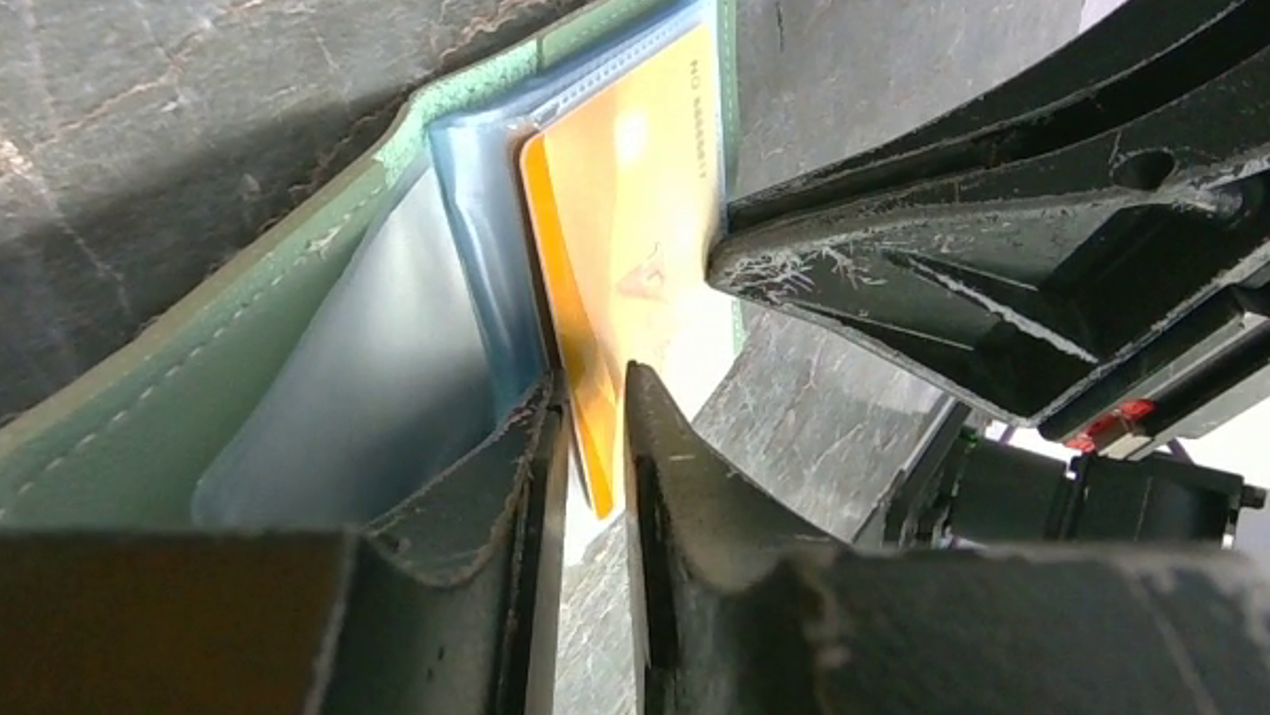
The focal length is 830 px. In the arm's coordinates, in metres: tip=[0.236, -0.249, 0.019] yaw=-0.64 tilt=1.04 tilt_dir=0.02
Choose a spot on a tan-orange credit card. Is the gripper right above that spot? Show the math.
Tan-orange credit card: at (622, 181)
Where the gripper would land: (587, 388)
Offset right in the image ≈ 0.009 m
Offset up in the image ≈ 0.037 m
Image right, in the arm's axes = (cos(yaw), sin(yaw)) = (cos(-0.64), sin(-0.64)) = (0.802, -0.597)
Image up, in the arm's axes = (-sin(yaw), cos(yaw)) = (0.597, 0.802)
Move = offset right * image right + offset up * image up = 0.009 * (0.802, -0.597) + 0.037 * (0.597, 0.802) = (0.029, 0.024) m
Target = tip + move = (0.236, -0.249) + (0.029, 0.024) = (0.265, -0.225) m
Distance to move = sqrt(0.029^2 + 0.024^2) = 0.038 m
Lined up (within 0.02 m)? 0.038 >= 0.02, so no
